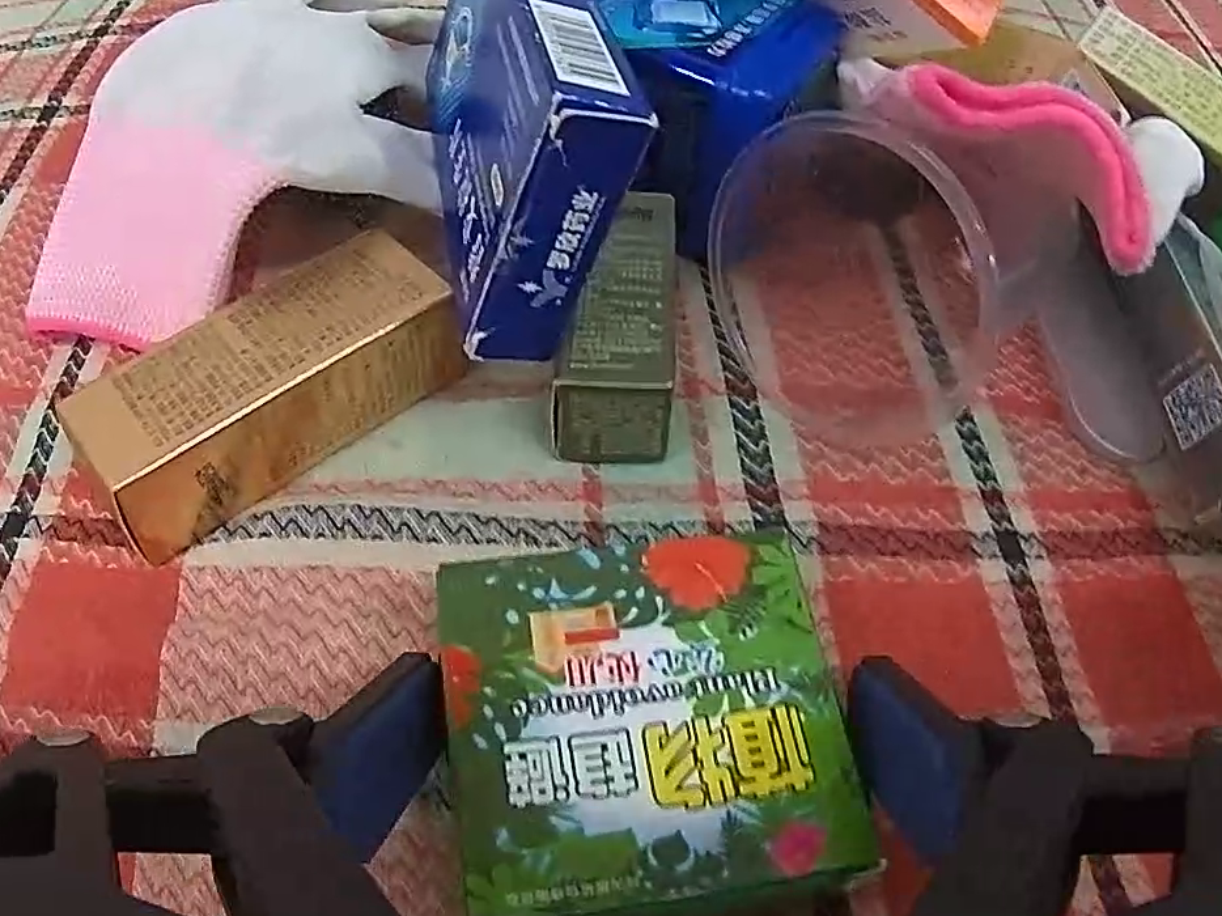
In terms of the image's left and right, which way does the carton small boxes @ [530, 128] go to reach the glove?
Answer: left
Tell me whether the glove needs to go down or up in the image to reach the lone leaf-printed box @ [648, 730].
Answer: down
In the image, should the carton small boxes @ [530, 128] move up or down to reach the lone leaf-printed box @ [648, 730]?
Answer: down
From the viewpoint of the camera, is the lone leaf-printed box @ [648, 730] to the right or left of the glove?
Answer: right
